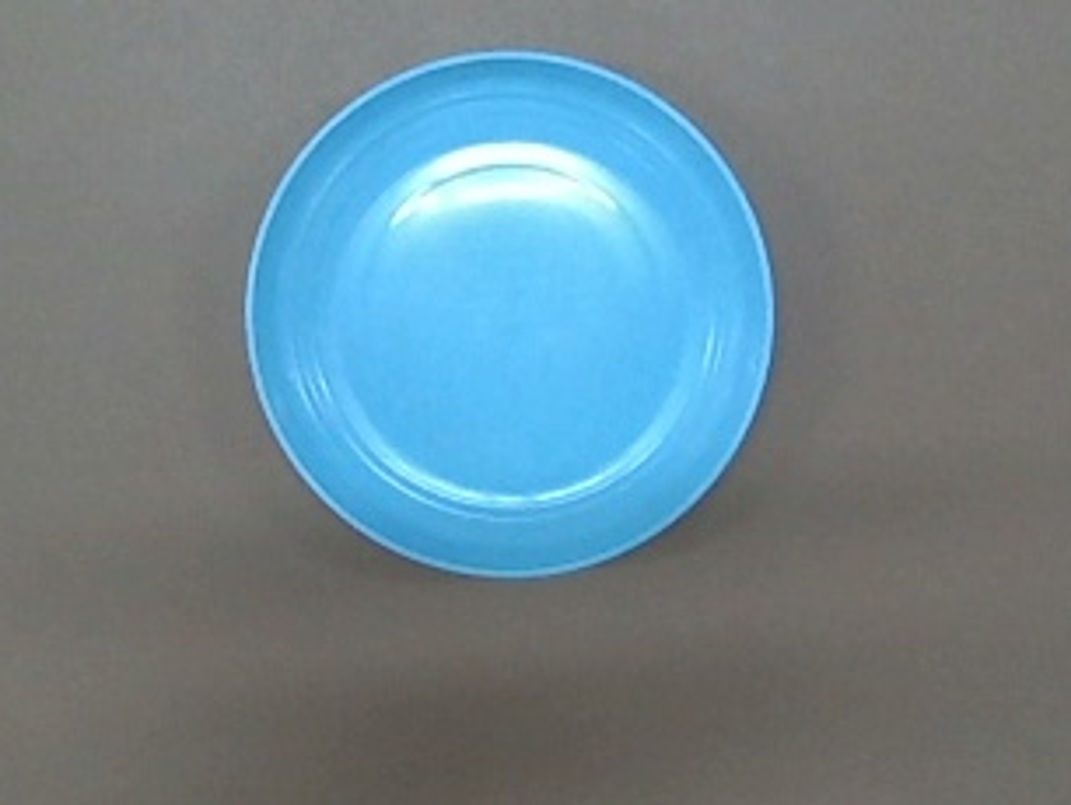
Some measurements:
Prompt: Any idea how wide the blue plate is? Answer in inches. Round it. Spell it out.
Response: Eight inches.

